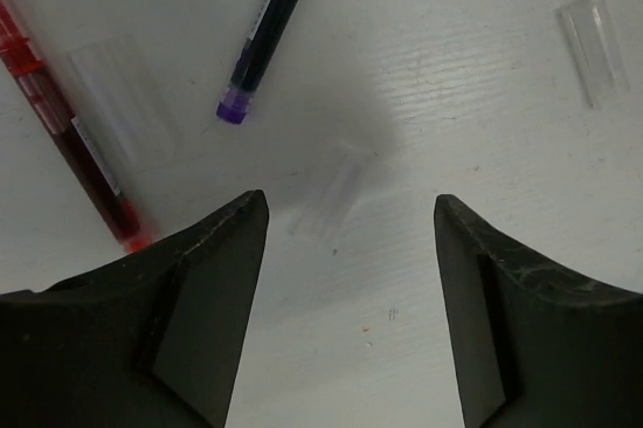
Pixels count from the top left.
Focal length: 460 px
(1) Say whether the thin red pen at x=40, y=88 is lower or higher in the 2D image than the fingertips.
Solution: higher
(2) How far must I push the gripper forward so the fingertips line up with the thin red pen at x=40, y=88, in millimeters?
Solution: 22 millimeters
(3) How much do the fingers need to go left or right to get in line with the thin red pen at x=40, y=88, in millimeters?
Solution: left 96 millimeters
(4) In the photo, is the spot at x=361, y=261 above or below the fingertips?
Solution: below
